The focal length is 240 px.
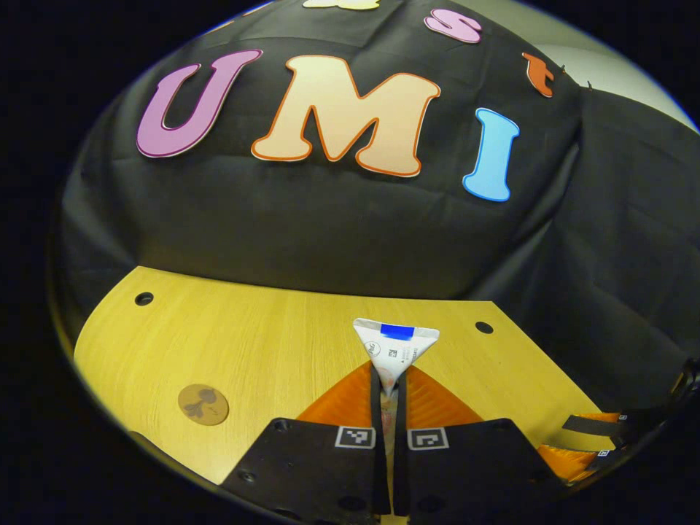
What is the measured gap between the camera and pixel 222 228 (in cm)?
46.9

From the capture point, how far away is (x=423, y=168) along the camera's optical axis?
47.6cm

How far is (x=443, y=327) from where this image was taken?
1.698 ft

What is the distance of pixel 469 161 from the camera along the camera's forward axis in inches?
18.88

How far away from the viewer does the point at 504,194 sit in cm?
53.5

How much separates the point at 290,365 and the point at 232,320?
169 mm

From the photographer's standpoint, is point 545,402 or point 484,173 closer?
point 545,402

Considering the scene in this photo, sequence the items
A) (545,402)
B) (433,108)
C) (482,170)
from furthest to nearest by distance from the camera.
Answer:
1. (482,170)
2. (433,108)
3. (545,402)

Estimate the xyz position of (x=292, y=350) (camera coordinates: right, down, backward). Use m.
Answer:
(-0.107, 0.174, -0.379)

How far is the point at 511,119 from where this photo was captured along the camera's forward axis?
16.54 inches

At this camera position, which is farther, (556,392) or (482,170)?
(482,170)

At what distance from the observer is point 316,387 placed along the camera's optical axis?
1.017 feet

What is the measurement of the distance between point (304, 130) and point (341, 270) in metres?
0.38

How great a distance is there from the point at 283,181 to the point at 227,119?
0.21 meters

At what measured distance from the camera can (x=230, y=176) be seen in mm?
413

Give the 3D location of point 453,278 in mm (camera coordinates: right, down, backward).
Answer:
(314, 55, -662)

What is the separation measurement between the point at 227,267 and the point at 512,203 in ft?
2.66

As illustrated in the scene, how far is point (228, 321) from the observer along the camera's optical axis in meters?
0.41

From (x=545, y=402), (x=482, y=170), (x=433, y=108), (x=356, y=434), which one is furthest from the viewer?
(x=482, y=170)

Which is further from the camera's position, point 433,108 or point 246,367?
point 433,108

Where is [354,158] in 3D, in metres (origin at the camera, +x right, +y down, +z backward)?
(0.002, -0.245, -0.443)

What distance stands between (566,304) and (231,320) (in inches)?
37.26

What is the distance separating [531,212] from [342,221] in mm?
609
